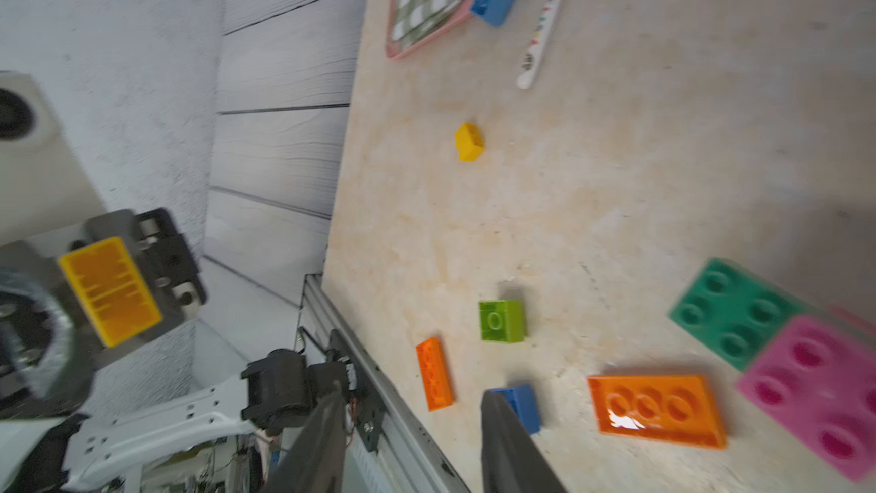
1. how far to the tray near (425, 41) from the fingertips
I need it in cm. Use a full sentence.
The gap between the jaw tips and the tray near (425, 41) is about 42.7 cm.
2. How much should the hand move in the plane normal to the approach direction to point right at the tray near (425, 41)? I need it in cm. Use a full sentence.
To line the gripper up with the tray near (425, 41) in its own frame, it should move 1.0 cm to the right and 7.2 cm up.
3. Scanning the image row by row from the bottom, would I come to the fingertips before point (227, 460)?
No.
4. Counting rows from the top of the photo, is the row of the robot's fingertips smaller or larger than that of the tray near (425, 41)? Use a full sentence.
The row number is larger for the robot's fingertips.
